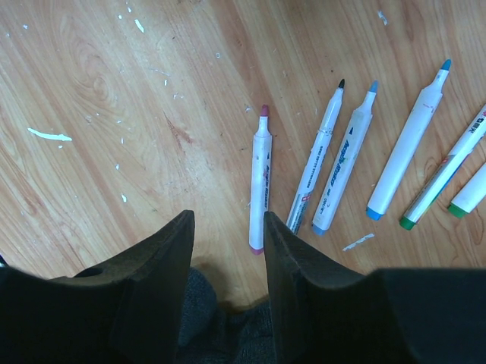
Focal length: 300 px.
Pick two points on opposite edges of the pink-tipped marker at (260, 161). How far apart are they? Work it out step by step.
Real size ≈ 11.1 cm
Edges: (256, 254), (264, 105)
Size in the image = sqrt((264 - 256)^2 + (254 - 105)^2) = 149 px
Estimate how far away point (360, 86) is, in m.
0.191
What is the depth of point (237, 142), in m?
0.211
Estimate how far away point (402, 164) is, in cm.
19.5
